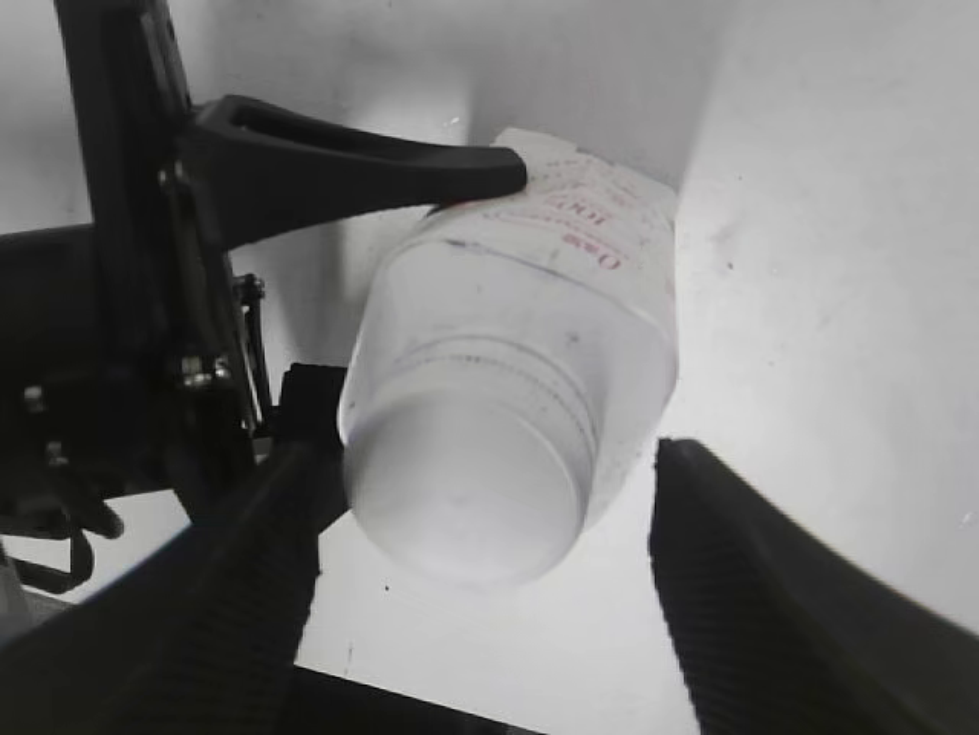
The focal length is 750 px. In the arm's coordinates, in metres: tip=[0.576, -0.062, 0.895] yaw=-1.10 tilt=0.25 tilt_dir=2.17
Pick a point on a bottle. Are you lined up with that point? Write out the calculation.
Bottle: pixel (511, 378)
Going straight down, the gripper lands at: (485, 497)
Gap right in the picture ≈ 0.004 m
Gap up in the picture ≈ 0.021 m
Picture right, in the arm's axes = (cos(yaw), sin(yaw)) = (cos(-1.10), sin(-1.10)) = (0.454, -0.891)
Picture up, in the arm's axes = (-sin(yaw), cos(yaw)) = (0.891, 0.454)
Move = gap right · picture right + gap up · picture up = 0.004 · (0.454, -0.891) + 0.021 · (0.891, 0.454) = (0.021, 0.006) m
New position = tip + move = (0.576, -0.062) + (0.021, 0.006) = (0.597, -0.056) m
Distance to move = √(0.021² + 0.006²) = 0.022 m
Lined up (within 0.02 m)? 0.022 ≥ 0.02, so no
